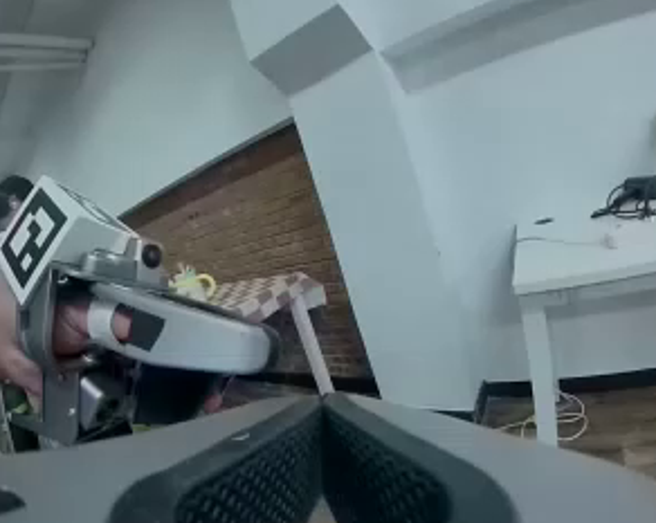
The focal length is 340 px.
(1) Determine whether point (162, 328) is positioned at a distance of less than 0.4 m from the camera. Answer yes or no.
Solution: yes
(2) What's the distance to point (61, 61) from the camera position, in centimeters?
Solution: 204.0 cm
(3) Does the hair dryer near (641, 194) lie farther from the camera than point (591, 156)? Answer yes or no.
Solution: no
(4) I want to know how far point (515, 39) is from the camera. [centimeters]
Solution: 94.7 cm
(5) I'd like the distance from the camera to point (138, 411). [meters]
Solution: 0.204 m
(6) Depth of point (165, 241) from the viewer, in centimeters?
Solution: 236.6 cm
